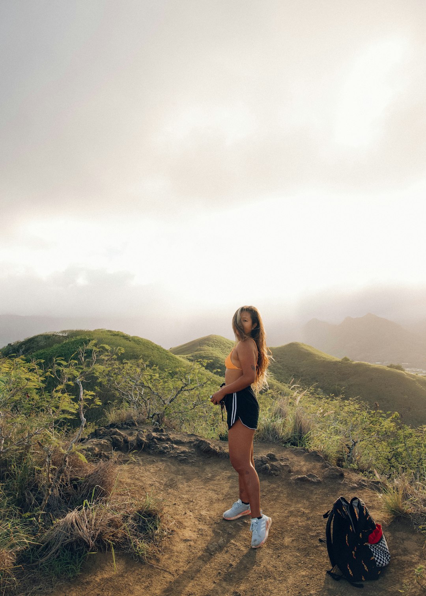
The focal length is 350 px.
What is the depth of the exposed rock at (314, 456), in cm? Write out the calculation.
Edges: (307, 452), (324, 460)
Actual size ≈ 31.7 cm
Size in the image = √((324 − 307)² + (460 − 452)²) = 19 px
Depth = focal length × actual size ÷ size in the image = 350 × 31.7 ÷ 19 = 583.9 cm
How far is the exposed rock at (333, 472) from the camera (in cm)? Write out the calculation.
Edges: (323, 473), (344, 473)
Actual size ≈ 30.3 cm
Size in the image = 344 − 323 = 21 px
Depth = focal length × actual size ÷ size in the image = 350 × 30.3 ÷ 21 = 505.0 cm
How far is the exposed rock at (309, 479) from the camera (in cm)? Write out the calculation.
Edges: (294, 477), (321, 480)
Actual size ≈ 39.0 cm
Size in the image = √((321 − 294)² + (480 − 477)²) = 27 px
Depth = focal length × actual size ÷ size in the image = 350 × 39.0 ÷ 27 = 505.6 cm
